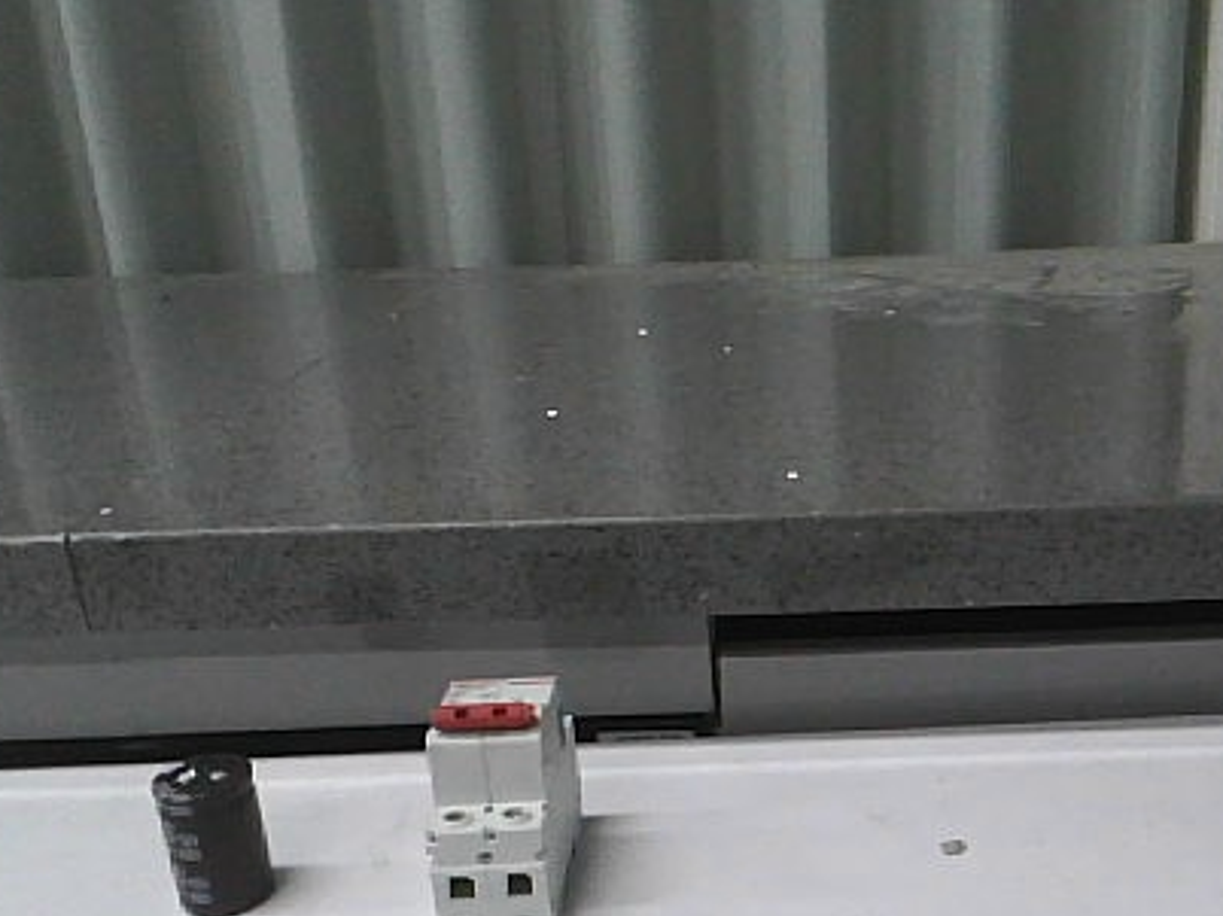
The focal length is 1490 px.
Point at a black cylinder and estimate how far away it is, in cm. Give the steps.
Pixel: (205, 798)
Endpoints: (196, 759), (235, 913)
Apparent size = sqrt((235 - 196)^2 + (913 - 759)^2) = 159 px
Physical size ≈ 5.1 cm
Distance = focal length * physical size / apparent size = 1490 * 5.1 / 159 = 47.8 cm
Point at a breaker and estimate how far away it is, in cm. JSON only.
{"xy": [503, 762], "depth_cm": 46.0}
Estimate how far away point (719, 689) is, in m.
0.597
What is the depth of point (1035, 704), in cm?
60.0
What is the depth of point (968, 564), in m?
0.554
